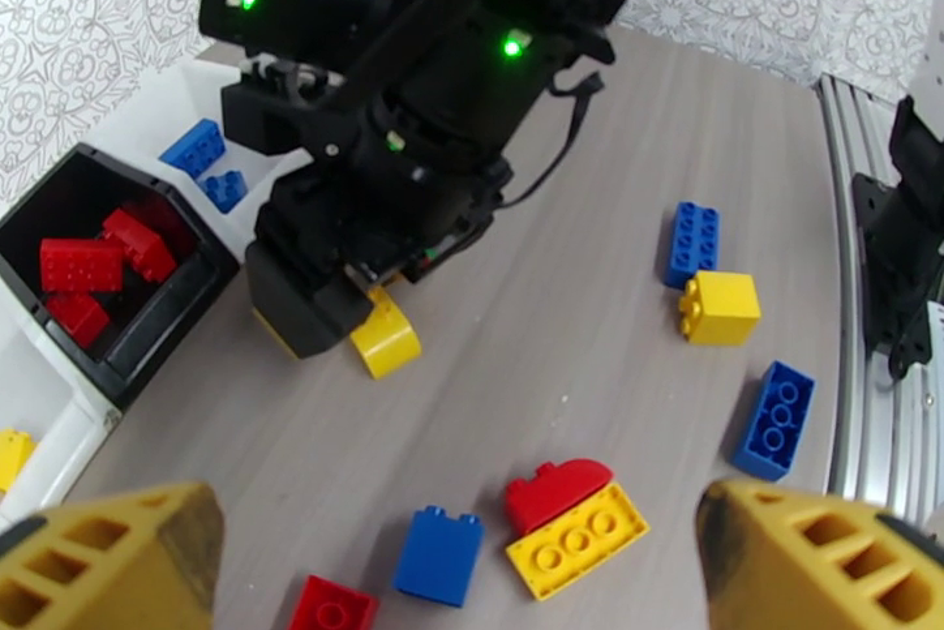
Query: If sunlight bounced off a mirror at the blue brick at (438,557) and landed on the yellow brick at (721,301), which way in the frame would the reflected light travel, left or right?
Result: Right
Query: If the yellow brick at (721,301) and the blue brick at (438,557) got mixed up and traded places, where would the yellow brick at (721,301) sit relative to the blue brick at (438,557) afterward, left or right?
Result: Left
